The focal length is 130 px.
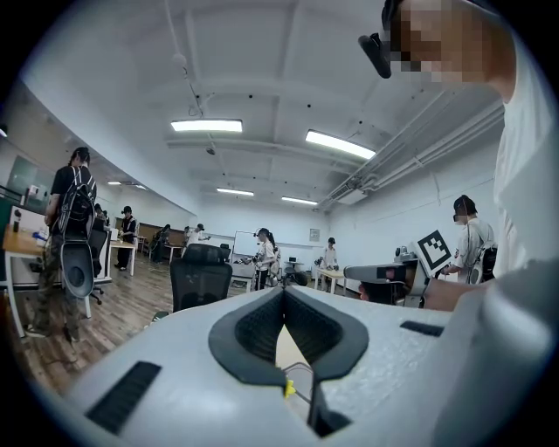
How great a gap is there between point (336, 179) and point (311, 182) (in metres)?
0.86

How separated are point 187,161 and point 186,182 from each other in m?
0.82

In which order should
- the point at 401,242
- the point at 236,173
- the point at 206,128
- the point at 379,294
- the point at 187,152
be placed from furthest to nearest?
the point at 236,173
the point at 187,152
the point at 401,242
the point at 206,128
the point at 379,294

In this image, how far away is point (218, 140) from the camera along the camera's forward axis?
2745 millimetres

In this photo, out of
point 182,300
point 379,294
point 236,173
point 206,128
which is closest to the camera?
point 379,294

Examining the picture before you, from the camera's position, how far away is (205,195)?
209.48 inches

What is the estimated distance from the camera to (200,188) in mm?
5091

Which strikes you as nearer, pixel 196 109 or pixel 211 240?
pixel 196 109

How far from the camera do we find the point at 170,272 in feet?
2.73

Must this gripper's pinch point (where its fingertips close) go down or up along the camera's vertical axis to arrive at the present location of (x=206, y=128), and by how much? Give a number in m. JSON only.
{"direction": "up", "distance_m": 1.541}

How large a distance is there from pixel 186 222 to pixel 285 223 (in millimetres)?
4253

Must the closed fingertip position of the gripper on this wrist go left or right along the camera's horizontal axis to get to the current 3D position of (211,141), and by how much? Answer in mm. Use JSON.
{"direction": "left", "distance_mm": 1447}

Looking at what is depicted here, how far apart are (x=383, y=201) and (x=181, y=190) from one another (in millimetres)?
6346

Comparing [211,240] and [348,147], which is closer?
[348,147]

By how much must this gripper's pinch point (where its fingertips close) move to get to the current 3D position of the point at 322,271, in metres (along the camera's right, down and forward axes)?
(1.070, 1.253, 3.107)

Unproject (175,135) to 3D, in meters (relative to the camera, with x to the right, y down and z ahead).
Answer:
(-2.803, -2.281, 2.565)

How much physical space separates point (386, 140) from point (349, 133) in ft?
3.01

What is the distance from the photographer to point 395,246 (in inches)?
100.48

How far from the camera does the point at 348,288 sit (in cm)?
394.9

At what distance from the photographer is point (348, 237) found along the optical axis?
4.46 metres

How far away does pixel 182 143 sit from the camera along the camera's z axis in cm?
278.0

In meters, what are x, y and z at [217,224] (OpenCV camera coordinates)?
(-2.687, 0.131, 5.225)

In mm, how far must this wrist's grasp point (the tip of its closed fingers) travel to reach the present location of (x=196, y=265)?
1147

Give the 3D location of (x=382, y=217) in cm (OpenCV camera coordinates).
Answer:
(275.1, -10.5, 309.0)

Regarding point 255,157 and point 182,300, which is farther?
point 255,157

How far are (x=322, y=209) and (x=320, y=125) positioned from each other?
13.592 feet

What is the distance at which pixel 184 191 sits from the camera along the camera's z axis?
4089mm
